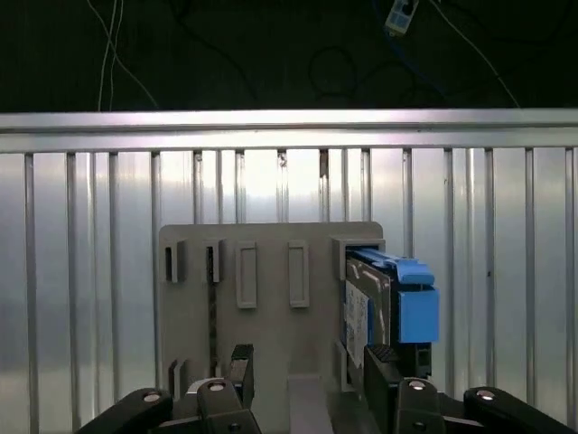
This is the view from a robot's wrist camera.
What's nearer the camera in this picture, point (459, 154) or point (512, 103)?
point (459, 154)
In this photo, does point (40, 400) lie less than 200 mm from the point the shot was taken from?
no
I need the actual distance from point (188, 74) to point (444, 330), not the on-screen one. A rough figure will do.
1109 mm
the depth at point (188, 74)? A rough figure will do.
1161 mm
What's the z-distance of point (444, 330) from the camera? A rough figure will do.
344 mm
